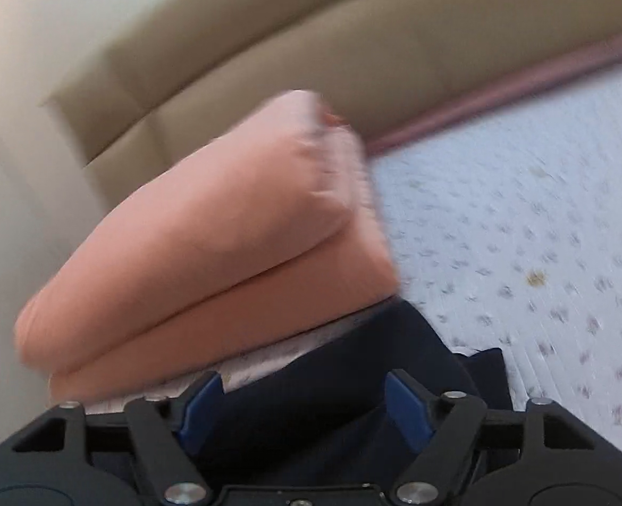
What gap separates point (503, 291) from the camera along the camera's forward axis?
0.313 meters

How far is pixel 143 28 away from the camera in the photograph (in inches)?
32.35

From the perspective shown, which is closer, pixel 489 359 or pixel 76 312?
pixel 489 359

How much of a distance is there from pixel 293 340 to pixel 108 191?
2.859 ft

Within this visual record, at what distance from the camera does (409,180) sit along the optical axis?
58.4cm

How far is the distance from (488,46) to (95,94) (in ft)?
3.267

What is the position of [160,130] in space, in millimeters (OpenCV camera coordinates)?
(-381, -319, 923)

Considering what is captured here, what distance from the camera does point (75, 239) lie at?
1455 mm

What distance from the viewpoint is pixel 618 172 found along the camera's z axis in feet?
1.117

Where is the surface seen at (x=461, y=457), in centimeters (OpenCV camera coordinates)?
(2.8, 3.8, 6.2)

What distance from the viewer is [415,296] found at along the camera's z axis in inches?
14.60

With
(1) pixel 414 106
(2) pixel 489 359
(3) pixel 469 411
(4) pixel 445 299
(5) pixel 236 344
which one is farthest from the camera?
(1) pixel 414 106

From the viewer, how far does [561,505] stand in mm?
43

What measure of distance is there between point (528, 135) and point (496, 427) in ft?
1.831

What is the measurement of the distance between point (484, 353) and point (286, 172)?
0.739 ft

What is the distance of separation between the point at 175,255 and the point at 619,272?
16.74 inches

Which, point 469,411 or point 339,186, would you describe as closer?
point 469,411

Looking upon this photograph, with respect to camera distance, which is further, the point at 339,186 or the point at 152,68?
the point at 152,68

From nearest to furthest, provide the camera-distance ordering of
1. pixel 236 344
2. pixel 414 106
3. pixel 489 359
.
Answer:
pixel 489 359 < pixel 236 344 < pixel 414 106

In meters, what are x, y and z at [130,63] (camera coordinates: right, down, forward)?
(-0.469, -0.508, 0.873)

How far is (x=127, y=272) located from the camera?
0.425m

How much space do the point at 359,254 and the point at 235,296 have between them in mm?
143

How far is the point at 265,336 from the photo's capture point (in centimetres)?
43.0
